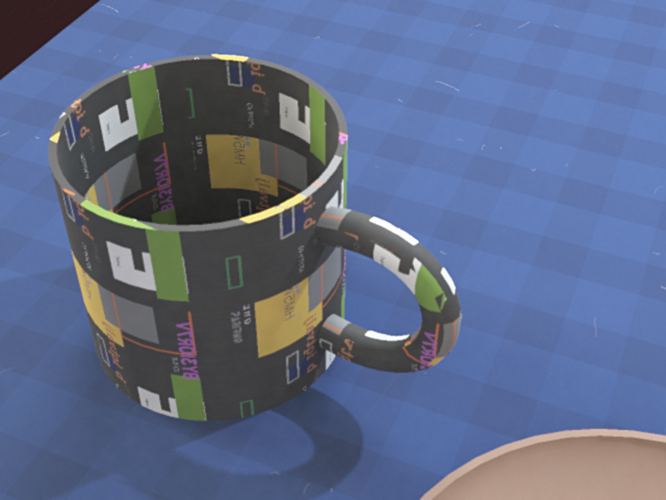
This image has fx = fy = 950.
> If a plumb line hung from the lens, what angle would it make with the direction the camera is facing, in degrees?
47
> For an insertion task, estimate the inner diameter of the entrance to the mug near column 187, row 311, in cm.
7.3
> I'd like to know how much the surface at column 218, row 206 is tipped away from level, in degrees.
90
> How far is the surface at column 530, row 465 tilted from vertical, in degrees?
58
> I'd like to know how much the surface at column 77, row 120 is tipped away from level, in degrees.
90
